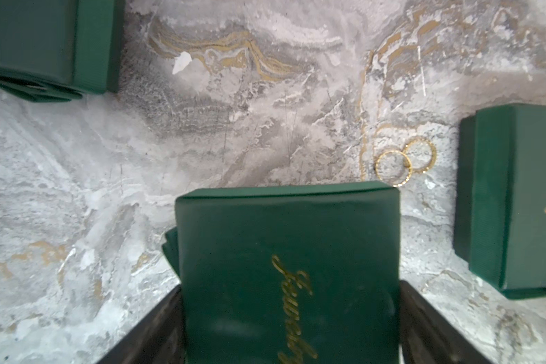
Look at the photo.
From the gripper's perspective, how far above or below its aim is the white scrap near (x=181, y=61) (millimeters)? up: 77
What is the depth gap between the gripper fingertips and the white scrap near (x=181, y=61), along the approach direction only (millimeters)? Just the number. 69
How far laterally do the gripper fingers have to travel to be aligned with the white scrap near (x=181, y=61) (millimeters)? left: 58
